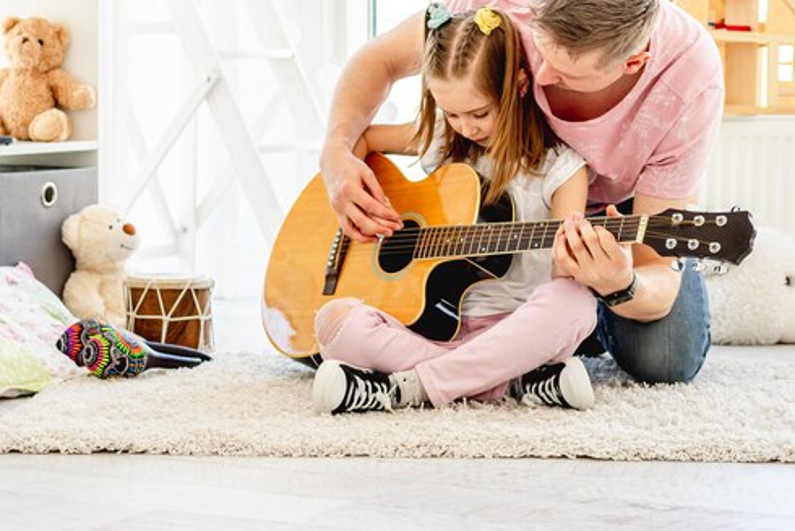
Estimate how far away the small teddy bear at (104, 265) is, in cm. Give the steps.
Opposite edges: (99, 204), (100, 322)
Actual size ≈ 23.6 cm
Apparent size = √((100 − 99)² + (322 − 204)²) = 118 px
Focal length ≈ 1480 px
Depth = focal length × actual size / apparent size = 1480 × 23.6 / 118 = 296.0 cm
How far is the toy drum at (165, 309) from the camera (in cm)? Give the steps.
Opposite edges: (127, 314), (212, 314)
Actual size ≈ 15.7 cm
Apparent size = 212 − 127 = 85 px
Depth = focal length × actual size / apparent size = 1480 × 15.7 / 85 = 273.4 cm
